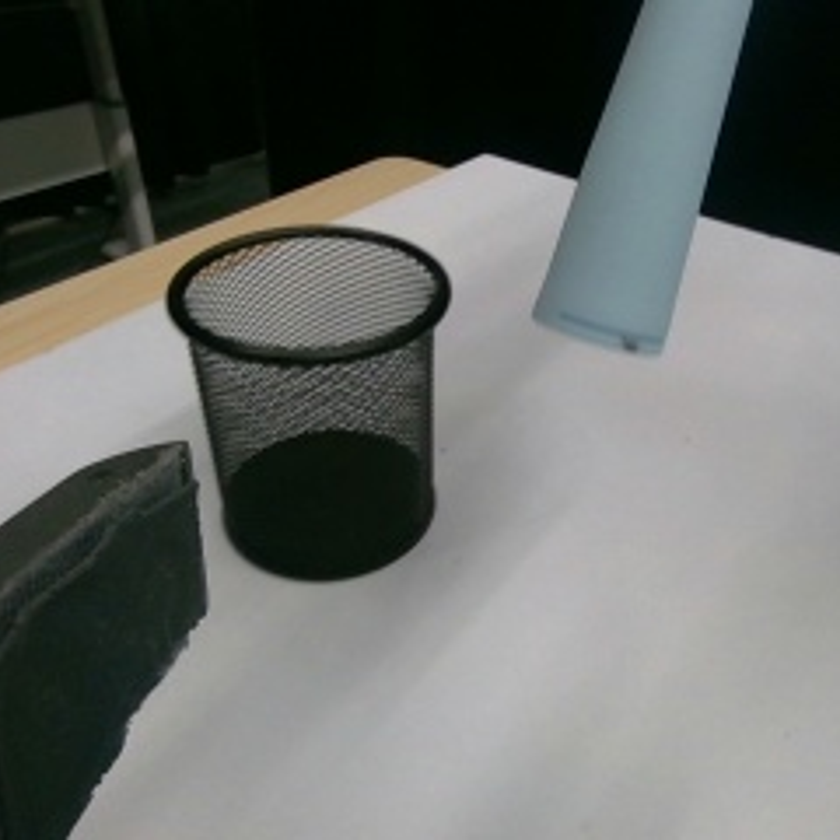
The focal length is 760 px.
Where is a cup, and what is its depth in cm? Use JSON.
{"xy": [313, 404], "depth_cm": 22.8}
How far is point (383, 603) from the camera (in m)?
0.271
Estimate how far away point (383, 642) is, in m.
0.258
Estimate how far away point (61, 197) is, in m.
1.963
